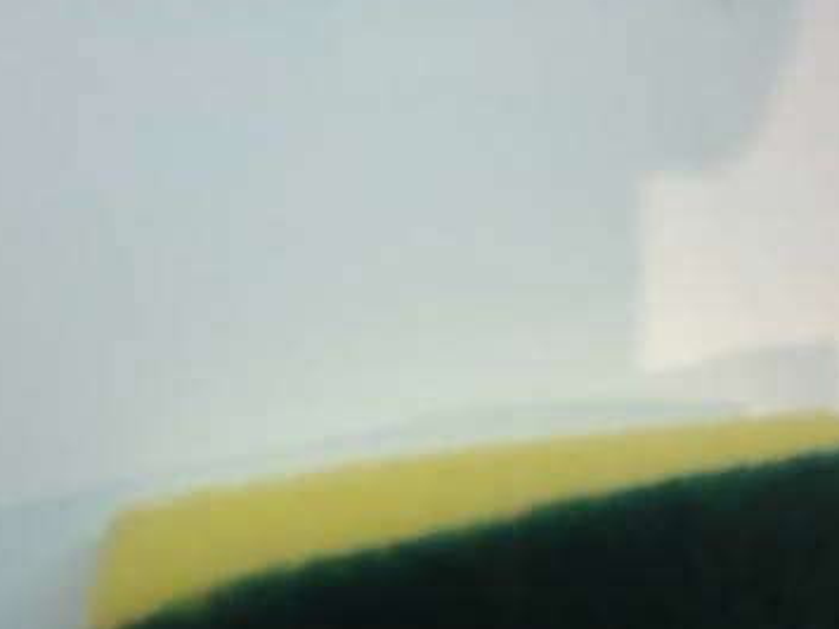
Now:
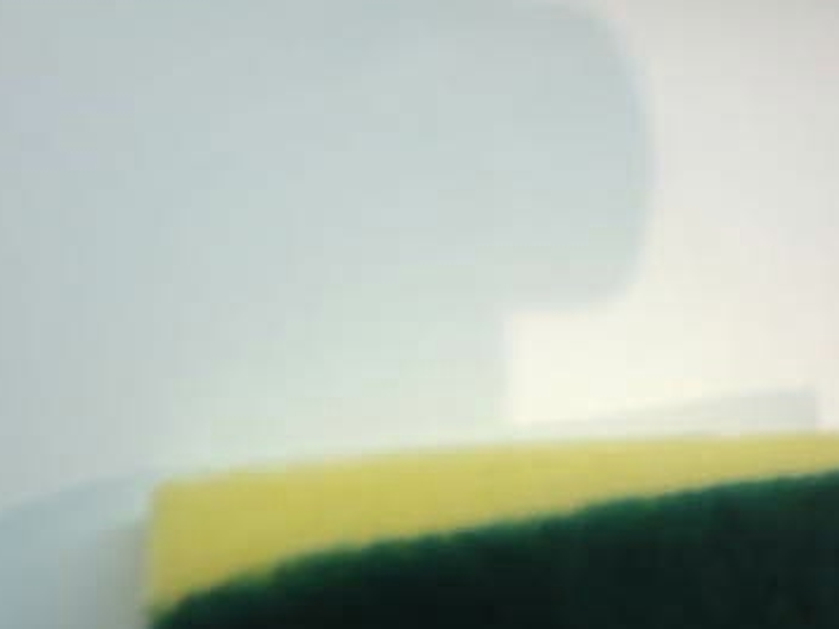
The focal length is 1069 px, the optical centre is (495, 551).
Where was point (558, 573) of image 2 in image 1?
moved
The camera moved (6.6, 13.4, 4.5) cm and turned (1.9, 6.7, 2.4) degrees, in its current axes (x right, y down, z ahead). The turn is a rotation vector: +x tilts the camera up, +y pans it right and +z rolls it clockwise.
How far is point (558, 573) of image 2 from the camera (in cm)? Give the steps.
Same point in image 1: it moved, so can't triangulate
Estimated depth: about 8.8 cm
